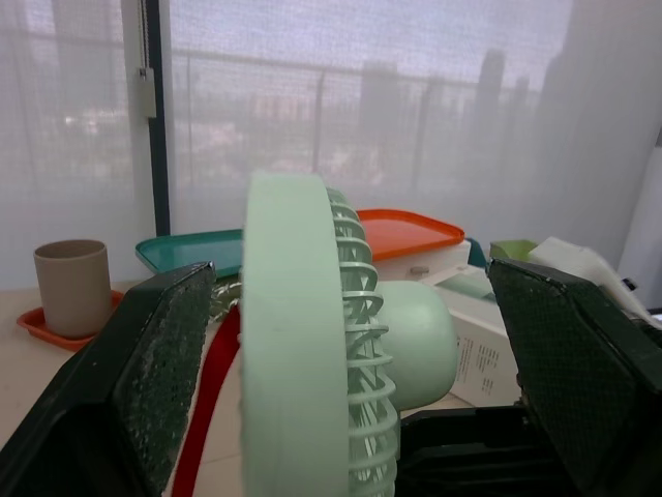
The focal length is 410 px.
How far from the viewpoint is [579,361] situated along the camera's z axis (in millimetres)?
69

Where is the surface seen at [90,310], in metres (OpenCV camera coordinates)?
(-0.274, 0.071, 0.458)

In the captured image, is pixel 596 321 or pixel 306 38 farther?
pixel 306 38

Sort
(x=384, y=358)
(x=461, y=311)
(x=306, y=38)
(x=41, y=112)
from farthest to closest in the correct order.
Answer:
(x=306, y=38), (x=41, y=112), (x=461, y=311), (x=384, y=358)

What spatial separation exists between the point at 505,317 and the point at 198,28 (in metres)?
0.727

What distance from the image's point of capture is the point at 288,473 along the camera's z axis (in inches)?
2.66

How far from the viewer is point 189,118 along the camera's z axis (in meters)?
0.703

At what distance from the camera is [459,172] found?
0.945 m

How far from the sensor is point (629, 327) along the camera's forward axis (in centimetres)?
6.5

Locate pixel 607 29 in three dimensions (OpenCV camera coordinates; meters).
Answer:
(0.659, -0.519, 0.954)

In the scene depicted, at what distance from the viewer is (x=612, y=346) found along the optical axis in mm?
63

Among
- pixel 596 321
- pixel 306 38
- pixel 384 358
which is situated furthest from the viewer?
pixel 306 38

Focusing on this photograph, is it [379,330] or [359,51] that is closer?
[379,330]

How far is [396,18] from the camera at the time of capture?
795 mm

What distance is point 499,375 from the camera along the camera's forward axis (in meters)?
0.373

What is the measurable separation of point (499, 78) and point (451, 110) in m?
0.137

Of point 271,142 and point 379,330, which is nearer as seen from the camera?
point 379,330

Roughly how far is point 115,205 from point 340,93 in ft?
1.528

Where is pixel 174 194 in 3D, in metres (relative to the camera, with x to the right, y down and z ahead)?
(-0.284, -0.096, 0.731)

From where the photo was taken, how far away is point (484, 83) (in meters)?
0.899

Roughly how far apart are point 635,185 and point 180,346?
1.433 metres

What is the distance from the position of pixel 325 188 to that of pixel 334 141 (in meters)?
0.752

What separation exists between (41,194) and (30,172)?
1.43 inches
